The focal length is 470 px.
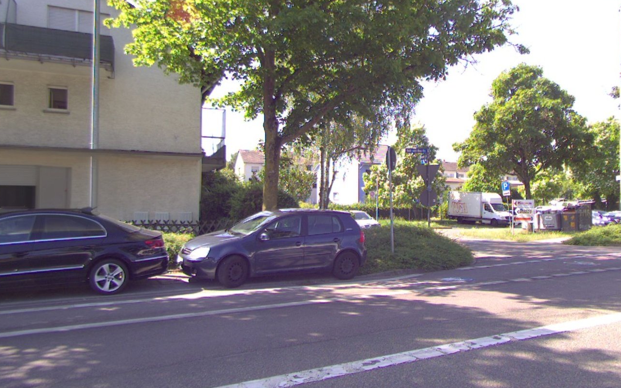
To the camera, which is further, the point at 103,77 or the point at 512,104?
the point at 512,104

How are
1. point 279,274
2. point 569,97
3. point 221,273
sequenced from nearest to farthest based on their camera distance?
point 221,273, point 279,274, point 569,97

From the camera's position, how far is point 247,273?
10043 millimetres

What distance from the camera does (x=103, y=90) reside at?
57.8ft

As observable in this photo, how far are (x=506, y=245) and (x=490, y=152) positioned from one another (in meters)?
9.98

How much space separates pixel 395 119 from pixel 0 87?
16.3 m

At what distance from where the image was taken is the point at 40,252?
803 cm

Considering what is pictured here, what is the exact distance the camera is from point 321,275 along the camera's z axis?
10.4 meters

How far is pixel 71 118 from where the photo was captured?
681 inches

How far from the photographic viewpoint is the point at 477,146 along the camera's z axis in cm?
2764

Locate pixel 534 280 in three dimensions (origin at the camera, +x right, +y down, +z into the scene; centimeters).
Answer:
(433, 160, 889)

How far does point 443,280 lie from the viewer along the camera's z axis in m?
9.36

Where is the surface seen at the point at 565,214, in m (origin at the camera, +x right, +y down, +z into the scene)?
(16.85, 1.33, 30.46)

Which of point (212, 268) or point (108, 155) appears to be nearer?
point (212, 268)

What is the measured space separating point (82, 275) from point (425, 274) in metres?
6.94

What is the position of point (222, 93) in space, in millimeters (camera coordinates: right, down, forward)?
(-2754, -3072, 15222)

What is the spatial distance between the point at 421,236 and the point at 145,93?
1145 cm

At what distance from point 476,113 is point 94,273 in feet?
79.2

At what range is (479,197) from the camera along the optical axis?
147ft

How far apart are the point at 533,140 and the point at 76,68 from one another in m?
24.7

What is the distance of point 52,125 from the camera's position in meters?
17.1

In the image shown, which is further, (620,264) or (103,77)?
(103,77)

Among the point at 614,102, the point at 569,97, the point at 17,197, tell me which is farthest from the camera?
the point at 569,97
